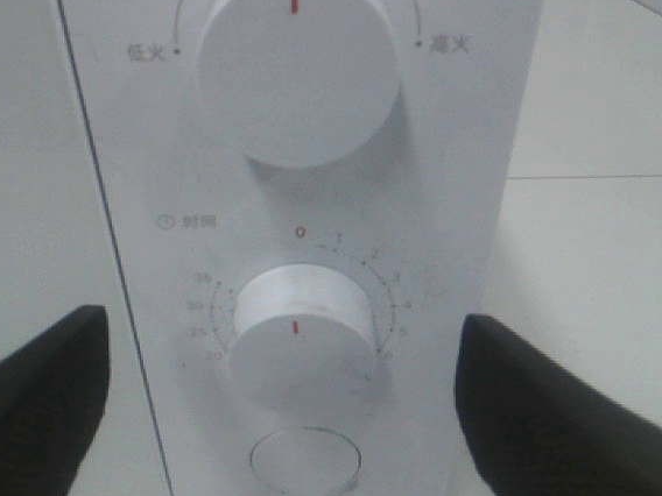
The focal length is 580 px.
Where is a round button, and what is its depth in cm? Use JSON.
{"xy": [305, 462], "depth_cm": 18.8}
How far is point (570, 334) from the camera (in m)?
0.292
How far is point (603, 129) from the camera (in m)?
0.482
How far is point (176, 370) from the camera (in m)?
0.166
